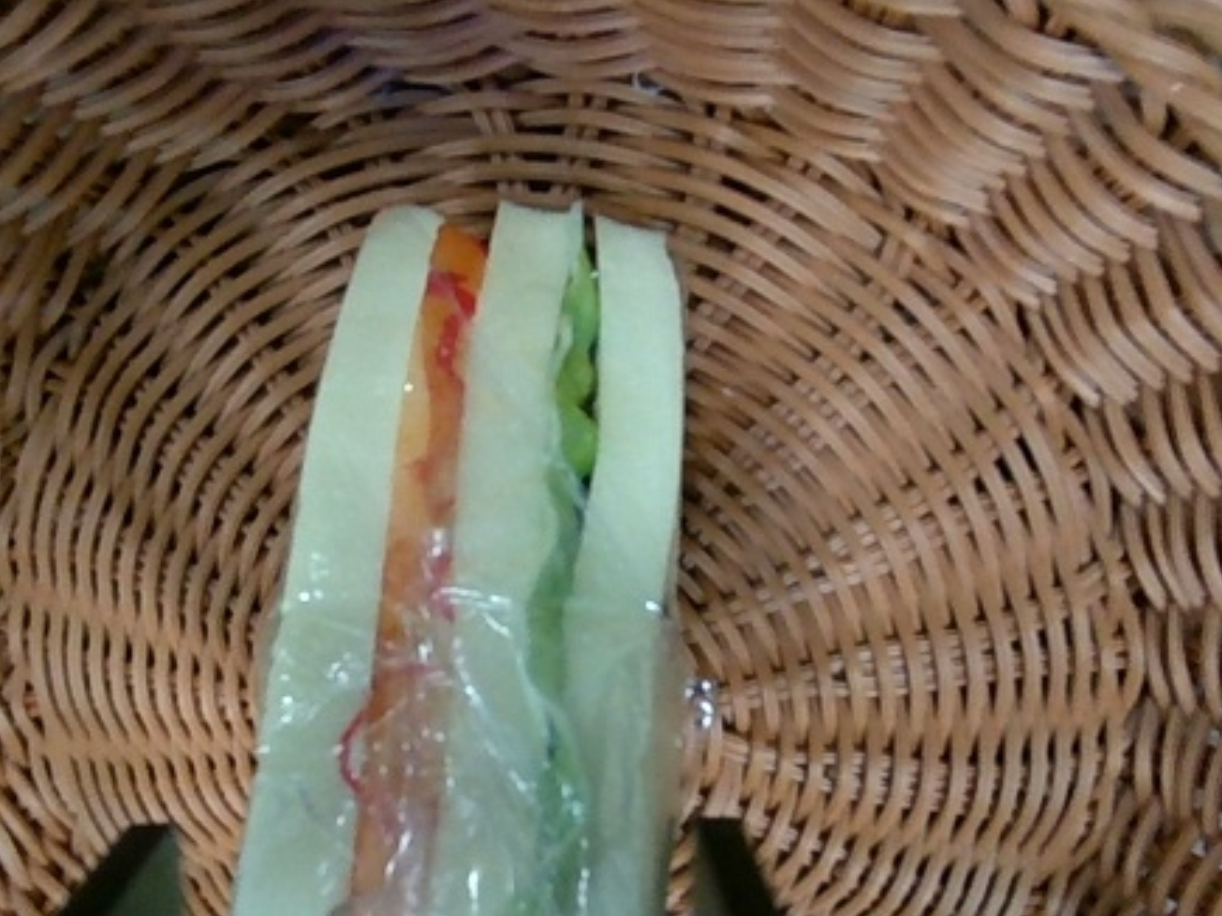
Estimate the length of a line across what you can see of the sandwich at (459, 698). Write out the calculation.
Physical size: about 5.4 cm
Opposite edges: (269, 668), (682, 734)
Apparent size = sqrt((682 - 269)^2 + (734 - 668)^2) = 418 px
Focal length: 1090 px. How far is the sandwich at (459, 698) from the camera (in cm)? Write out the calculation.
Distance = focal length * physical size / apparent size = 1090 * 5.4 / 418 = 14.1 cm
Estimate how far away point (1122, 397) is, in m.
0.17
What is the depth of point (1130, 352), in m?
0.16
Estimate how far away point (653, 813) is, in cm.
13.5
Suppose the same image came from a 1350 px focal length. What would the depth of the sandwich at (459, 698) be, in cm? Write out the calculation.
Distance = focal length * physical size / apparent size = 1350 * 5.4 / 418 = 17.4 cm
